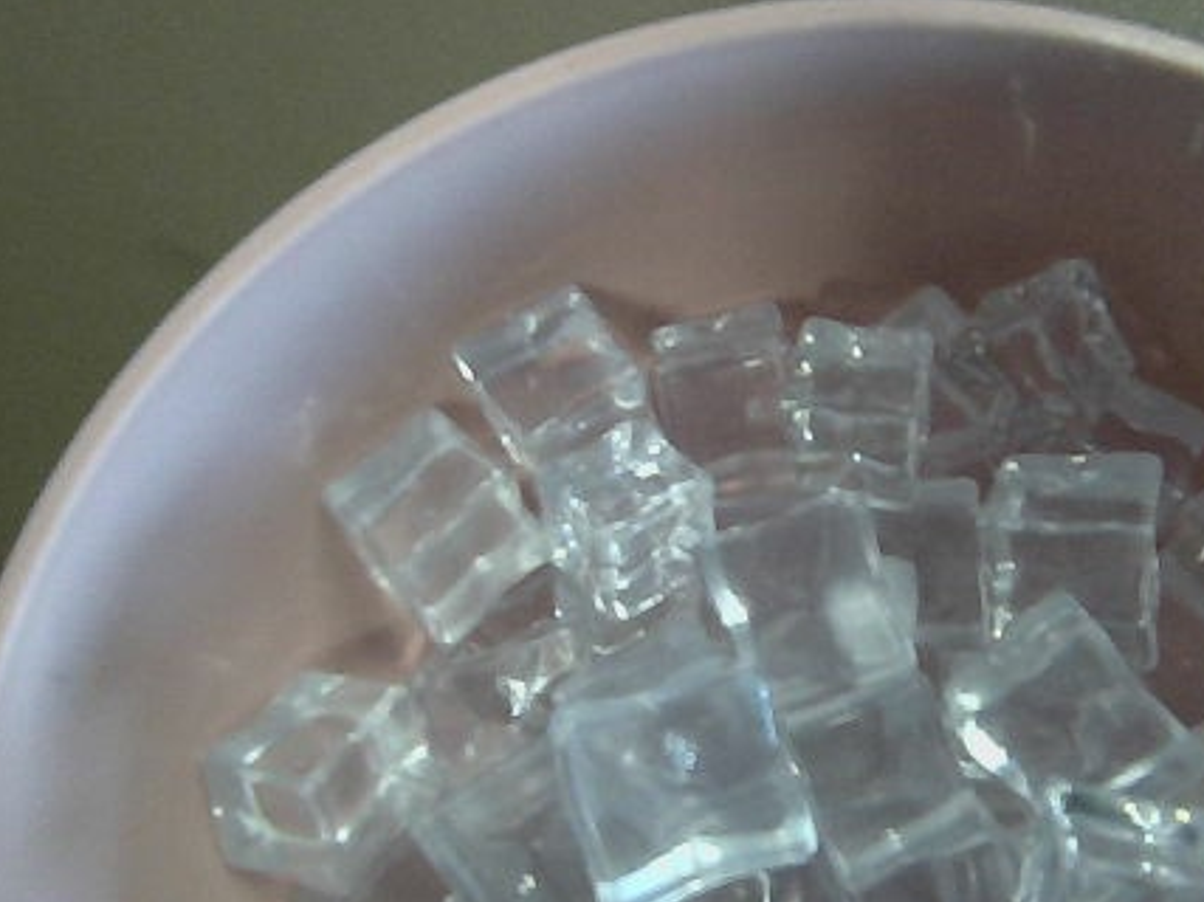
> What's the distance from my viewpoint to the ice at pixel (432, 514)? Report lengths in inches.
I'd estimate 7.3 in.
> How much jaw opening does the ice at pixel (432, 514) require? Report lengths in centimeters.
About 2.4 cm across.
